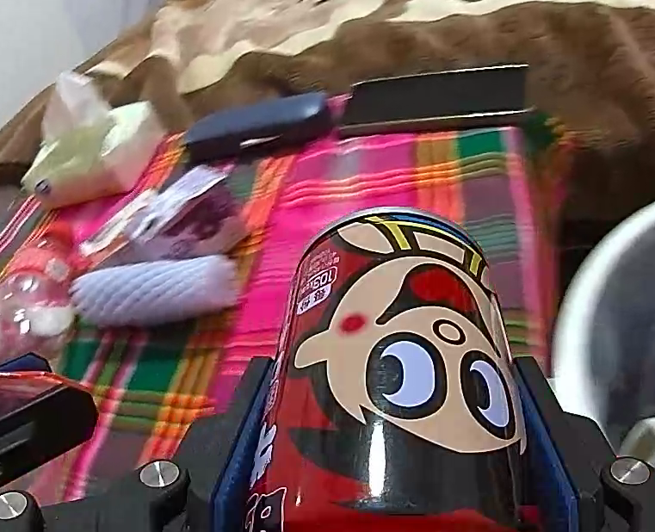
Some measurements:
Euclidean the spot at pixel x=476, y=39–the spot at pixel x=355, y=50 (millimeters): 141
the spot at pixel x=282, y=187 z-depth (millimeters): 381
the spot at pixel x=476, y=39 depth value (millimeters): 547
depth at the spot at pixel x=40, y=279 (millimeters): 320
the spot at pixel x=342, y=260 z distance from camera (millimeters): 104
